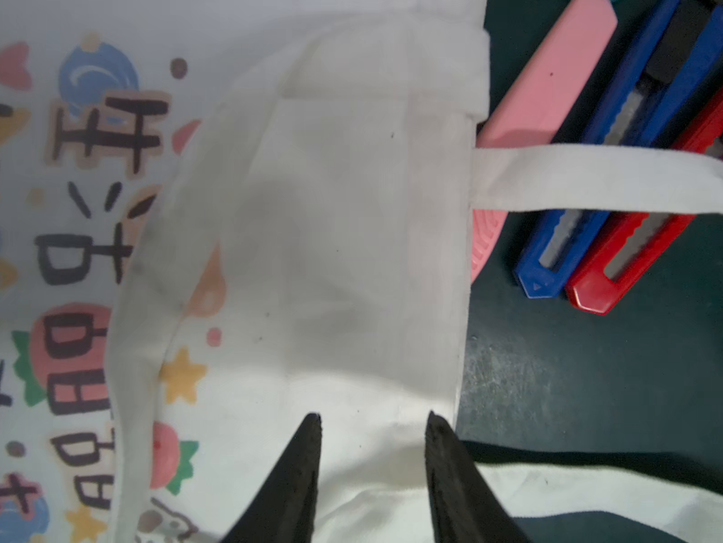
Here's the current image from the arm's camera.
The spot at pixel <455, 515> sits 69 mm from the camera.
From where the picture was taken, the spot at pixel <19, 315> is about 138 mm away.
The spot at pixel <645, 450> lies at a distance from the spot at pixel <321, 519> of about 165 mm.
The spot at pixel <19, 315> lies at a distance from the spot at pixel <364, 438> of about 160 mm.
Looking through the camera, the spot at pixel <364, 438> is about 148 mm away.
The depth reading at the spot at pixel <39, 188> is 141 mm.
